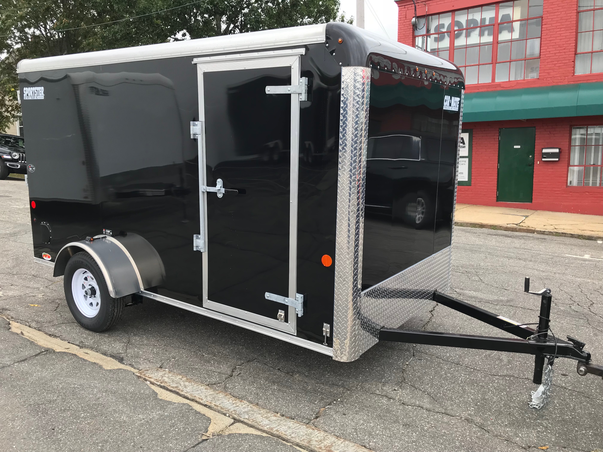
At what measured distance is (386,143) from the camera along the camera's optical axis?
364 centimetres

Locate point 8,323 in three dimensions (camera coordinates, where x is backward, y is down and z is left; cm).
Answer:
(-502, 96, 288)

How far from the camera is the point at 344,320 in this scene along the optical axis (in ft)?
11.4

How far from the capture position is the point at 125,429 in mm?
3305

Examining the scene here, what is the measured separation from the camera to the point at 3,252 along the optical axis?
26.2ft

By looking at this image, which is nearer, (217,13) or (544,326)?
(544,326)

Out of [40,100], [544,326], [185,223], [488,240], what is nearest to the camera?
[544,326]

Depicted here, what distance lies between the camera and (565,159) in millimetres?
13609

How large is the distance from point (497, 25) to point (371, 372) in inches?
519

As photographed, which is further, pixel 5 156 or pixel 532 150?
pixel 5 156

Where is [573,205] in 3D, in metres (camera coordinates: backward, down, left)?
(-13.62, -0.55, -7.26)

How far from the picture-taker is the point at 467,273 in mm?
7293

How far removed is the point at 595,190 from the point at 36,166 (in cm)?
1314

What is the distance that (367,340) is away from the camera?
369 centimetres

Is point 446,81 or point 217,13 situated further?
point 217,13

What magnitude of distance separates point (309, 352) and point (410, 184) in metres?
1.71

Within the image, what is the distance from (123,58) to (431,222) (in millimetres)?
3073

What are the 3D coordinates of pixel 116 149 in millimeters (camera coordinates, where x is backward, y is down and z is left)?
(-4688, -706, 1701)

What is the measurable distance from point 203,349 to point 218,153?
1.78 metres

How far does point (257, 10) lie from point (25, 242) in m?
12.7

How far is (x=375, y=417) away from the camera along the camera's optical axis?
3.50 meters

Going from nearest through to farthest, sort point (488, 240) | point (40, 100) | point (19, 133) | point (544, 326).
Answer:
point (544, 326), point (40, 100), point (488, 240), point (19, 133)

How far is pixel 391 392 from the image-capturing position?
3.87 m
